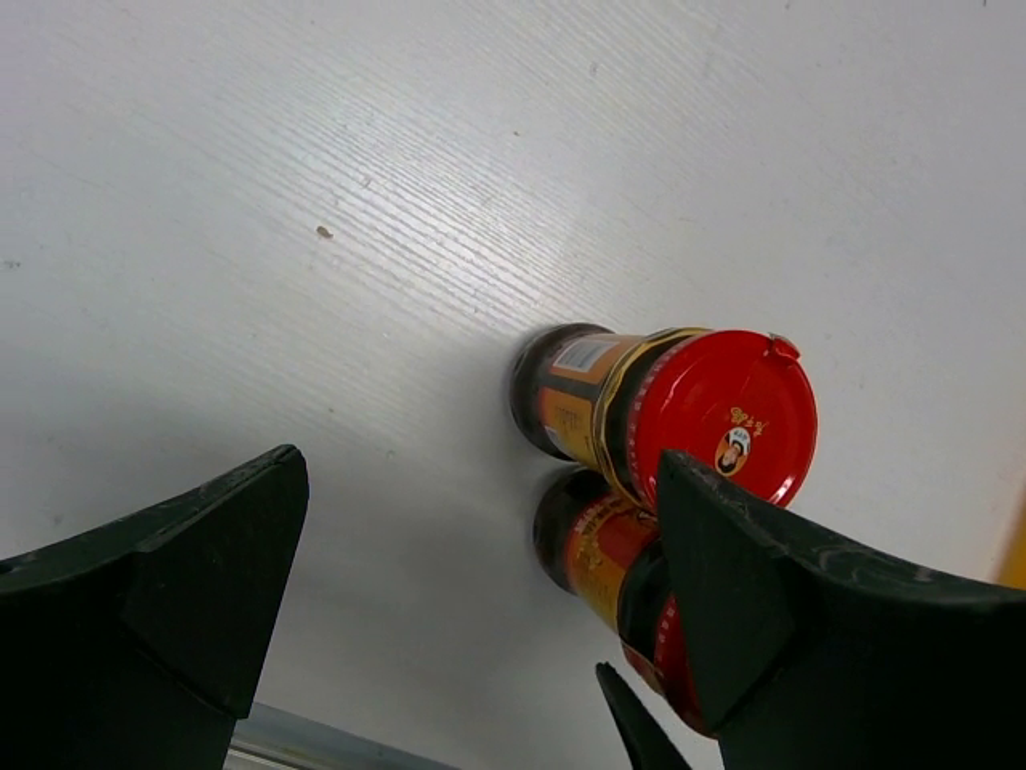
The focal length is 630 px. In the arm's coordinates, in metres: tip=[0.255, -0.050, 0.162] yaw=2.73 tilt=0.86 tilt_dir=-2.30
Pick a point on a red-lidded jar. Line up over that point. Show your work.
Red-lidded jar: pixel (603, 400)
Where the gripper would land: (382, 401)
Error right in the picture ~ 0.056 m
Error up in the picture ~ 0.009 m
Picture right, in the arm's axes = (cos(yaw), sin(yaw)) = (cos(2.73), sin(2.73)) = (-0.916, 0.400)
Picture up, in the arm's axes = (-sin(yaw), cos(yaw)) = (-0.400, -0.916)
Move = error right * picture right + error up * picture up = 0.056 * (-0.916, 0.400) + 0.009 * (-0.400, -0.916) = (-0.055, 0.014) m
Goal = tip + move = (0.255, -0.050) + (-0.055, 0.014) = (0.200, -0.036) m
Distance to move = sqrt((-0.055)**2 + 0.014**2) = 0.057 m
Lined up to begin with (within 0.02 m)? 0.057 >= 0.02, so no
